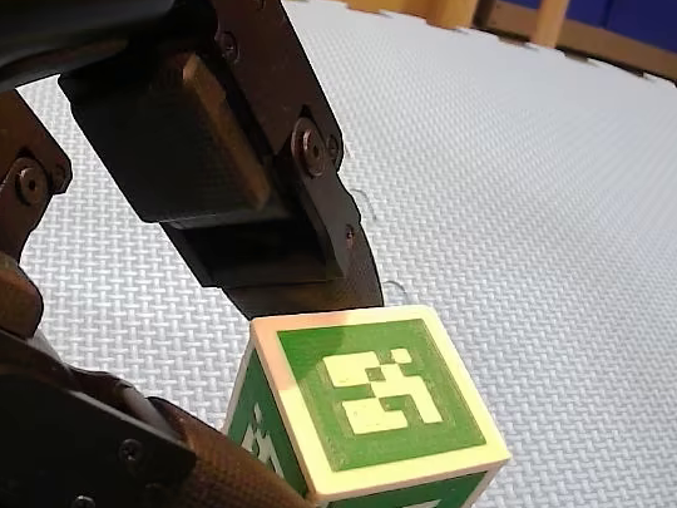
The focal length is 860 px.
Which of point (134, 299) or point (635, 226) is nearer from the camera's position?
point (134, 299)

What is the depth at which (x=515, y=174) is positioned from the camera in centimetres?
38.7

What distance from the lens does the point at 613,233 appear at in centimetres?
36.5

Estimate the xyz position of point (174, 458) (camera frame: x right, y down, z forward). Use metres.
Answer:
(-0.017, 0.021, 0.086)

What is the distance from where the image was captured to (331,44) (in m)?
0.47

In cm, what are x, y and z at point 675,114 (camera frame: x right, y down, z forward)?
(23.9, -9.9, 54.2)

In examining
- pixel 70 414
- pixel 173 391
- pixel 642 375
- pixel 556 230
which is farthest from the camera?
pixel 556 230

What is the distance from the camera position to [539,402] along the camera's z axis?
25.8cm

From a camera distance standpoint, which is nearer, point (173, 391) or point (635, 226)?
point (173, 391)

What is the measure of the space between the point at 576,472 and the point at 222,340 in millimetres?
112

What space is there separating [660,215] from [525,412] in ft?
0.62

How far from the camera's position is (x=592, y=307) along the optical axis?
31.0cm

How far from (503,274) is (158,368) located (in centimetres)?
14.0

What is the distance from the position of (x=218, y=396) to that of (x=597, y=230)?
20.6 cm

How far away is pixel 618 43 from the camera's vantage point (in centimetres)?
306.4

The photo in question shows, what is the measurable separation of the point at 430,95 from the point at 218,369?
246 millimetres

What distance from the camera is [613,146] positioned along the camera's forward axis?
455mm

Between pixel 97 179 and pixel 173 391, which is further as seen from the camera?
pixel 97 179

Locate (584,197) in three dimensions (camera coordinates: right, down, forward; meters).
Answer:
(0.117, -0.027, 0.387)

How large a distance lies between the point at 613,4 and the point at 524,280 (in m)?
3.00

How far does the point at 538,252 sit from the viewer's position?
0.33 meters

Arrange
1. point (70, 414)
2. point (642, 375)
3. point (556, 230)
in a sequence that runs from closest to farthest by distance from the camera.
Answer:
point (70, 414), point (642, 375), point (556, 230)

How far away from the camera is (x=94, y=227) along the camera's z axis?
0.28m
